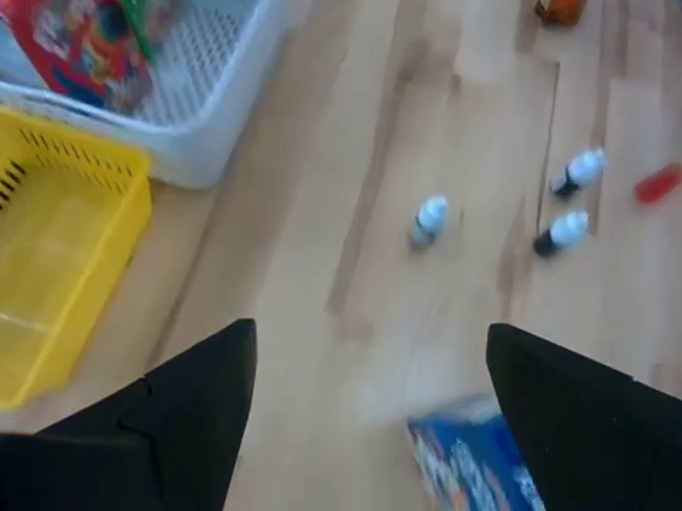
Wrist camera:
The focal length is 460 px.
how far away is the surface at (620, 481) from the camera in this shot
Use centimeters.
6.5 cm

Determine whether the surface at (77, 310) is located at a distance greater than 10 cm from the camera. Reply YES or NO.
YES

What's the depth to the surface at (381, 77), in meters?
0.372 m

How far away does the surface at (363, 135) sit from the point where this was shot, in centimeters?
35.1 cm

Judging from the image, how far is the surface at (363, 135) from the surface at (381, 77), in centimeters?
5.8 cm

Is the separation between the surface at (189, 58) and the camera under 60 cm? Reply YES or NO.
YES

